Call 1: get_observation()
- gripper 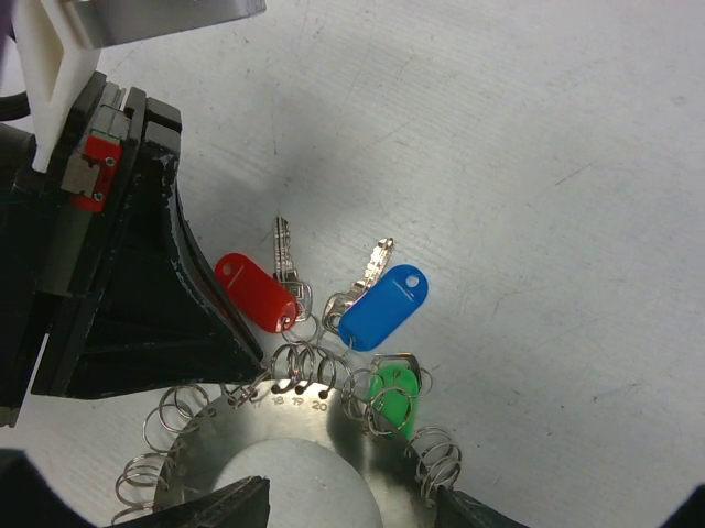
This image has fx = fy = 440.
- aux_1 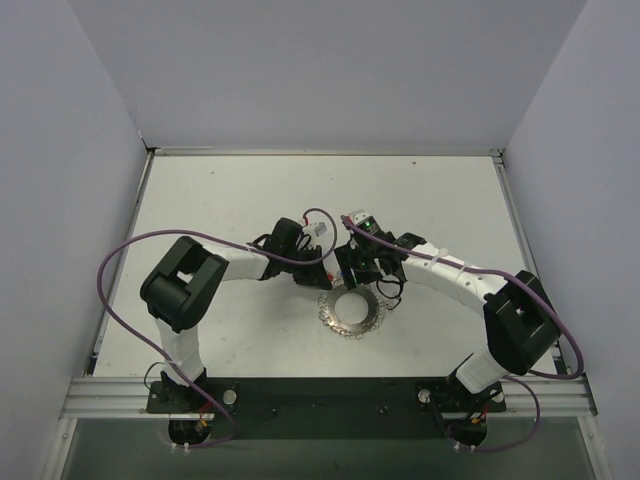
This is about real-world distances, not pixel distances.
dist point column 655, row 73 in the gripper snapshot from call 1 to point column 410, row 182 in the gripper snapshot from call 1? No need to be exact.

around 11 centimeters

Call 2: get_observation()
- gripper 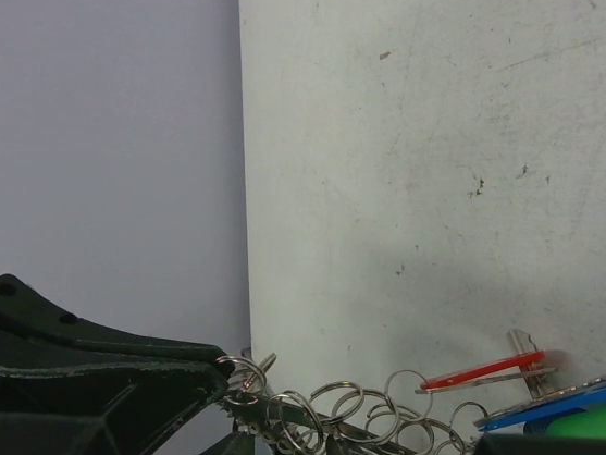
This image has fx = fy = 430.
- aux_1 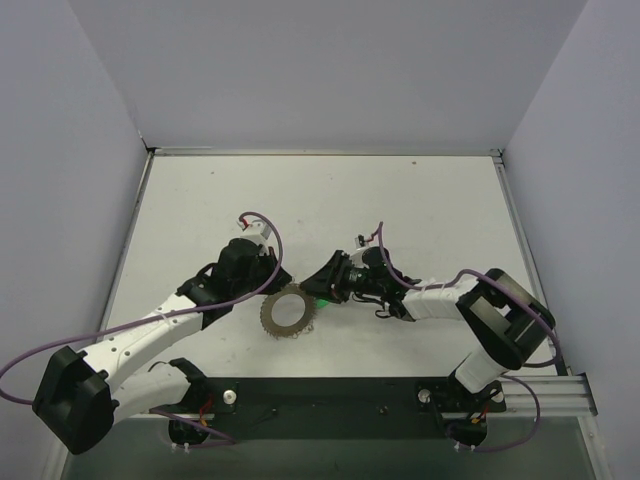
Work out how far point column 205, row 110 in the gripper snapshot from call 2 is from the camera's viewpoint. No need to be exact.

around 50 centimeters

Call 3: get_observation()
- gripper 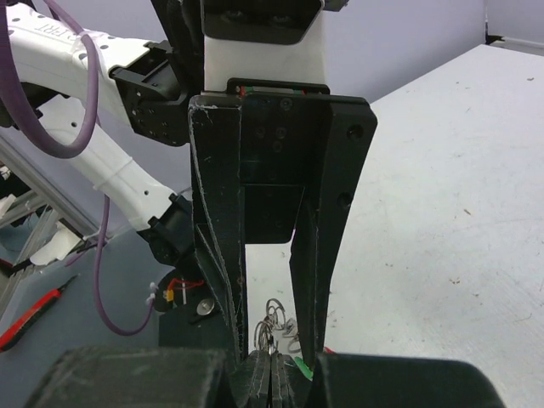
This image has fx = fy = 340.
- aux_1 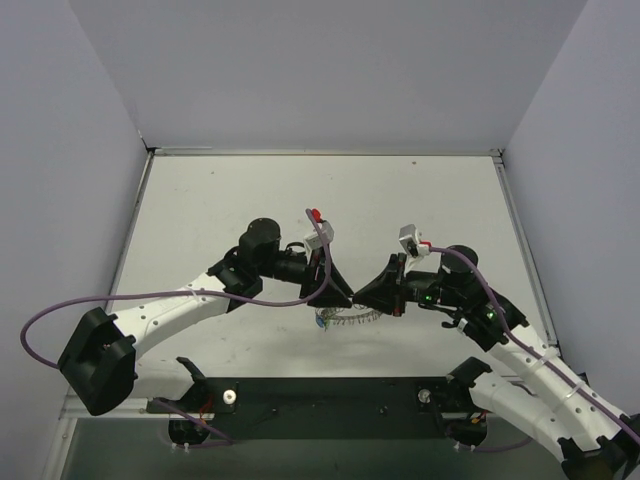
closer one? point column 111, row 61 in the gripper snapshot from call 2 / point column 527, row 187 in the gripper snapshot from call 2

point column 527, row 187 in the gripper snapshot from call 2

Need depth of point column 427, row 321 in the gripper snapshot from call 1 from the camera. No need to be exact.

around 19 centimeters

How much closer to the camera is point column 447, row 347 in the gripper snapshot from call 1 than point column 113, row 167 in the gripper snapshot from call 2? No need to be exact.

28 centimeters

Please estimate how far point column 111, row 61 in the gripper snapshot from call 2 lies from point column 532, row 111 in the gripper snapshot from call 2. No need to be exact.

around 43 centimeters

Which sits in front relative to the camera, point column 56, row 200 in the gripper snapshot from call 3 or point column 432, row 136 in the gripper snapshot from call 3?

point column 432, row 136 in the gripper snapshot from call 3

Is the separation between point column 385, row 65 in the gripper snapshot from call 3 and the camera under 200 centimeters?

yes

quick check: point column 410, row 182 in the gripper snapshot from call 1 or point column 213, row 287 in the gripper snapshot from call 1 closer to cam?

point column 213, row 287 in the gripper snapshot from call 1

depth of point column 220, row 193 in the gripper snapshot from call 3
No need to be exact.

around 14 centimeters

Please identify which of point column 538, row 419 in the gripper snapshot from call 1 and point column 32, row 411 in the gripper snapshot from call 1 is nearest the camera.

point column 538, row 419 in the gripper snapshot from call 1

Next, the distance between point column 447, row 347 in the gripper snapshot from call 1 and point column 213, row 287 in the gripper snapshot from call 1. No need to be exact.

around 10 centimeters

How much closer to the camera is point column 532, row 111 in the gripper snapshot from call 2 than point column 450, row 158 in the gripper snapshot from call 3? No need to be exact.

35 centimeters

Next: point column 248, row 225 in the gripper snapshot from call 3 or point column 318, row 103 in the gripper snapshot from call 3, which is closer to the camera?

point column 318, row 103 in the gripper snapshot from call 3

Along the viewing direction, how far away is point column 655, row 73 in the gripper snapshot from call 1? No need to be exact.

around 18 centimeters

